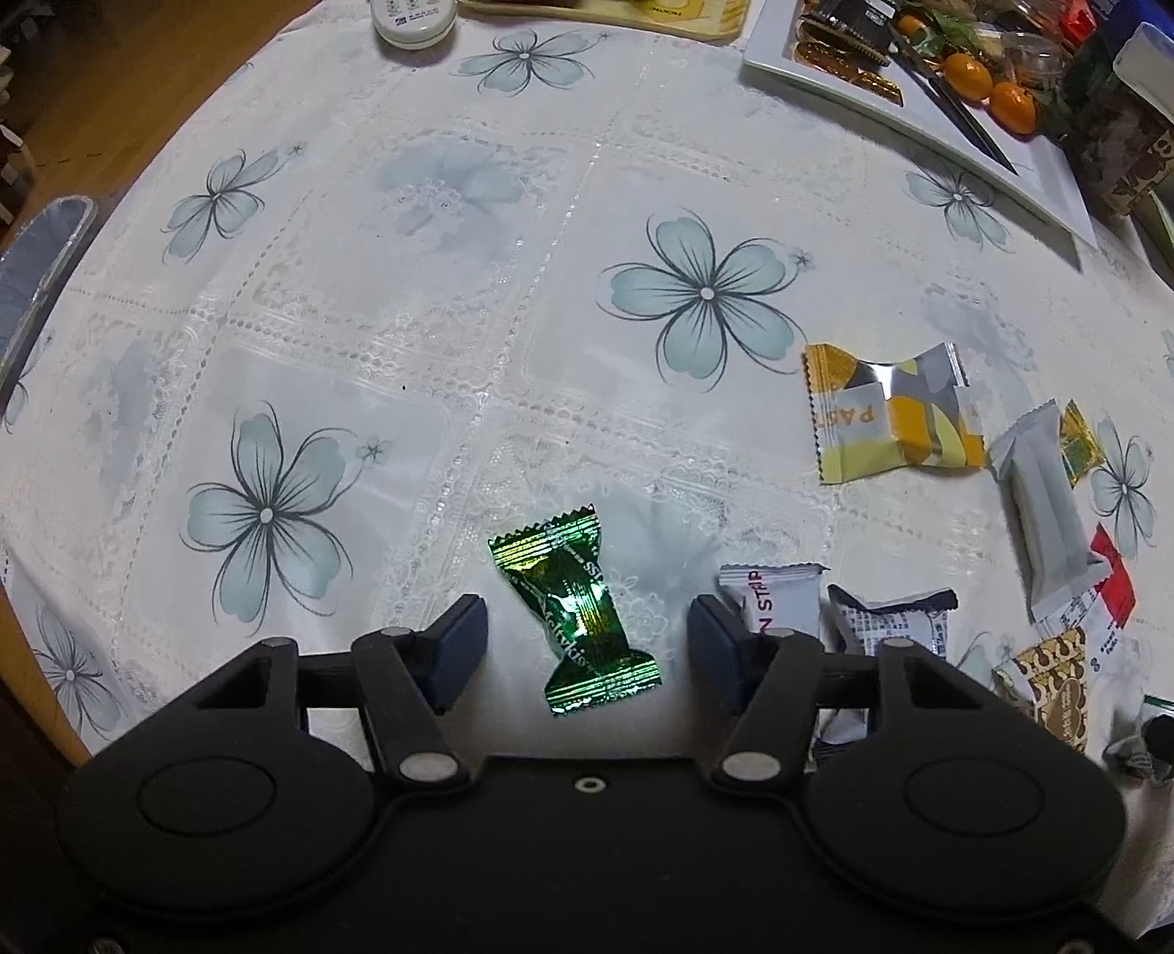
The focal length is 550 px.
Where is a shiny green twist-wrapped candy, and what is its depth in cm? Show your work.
Location: (577, 610)
Edge pixels: (542, 523), (609, 702)
Size in the image = √((609 − 542)² + (702 − 523)²) = 191 px
True size ≈ 5.7 cm
Depth = focal length × true size / size in the image = 550 × 5.7 / 191 = 16.4 cm
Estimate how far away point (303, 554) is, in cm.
16.4
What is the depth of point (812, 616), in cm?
15.2
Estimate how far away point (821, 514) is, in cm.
17.4
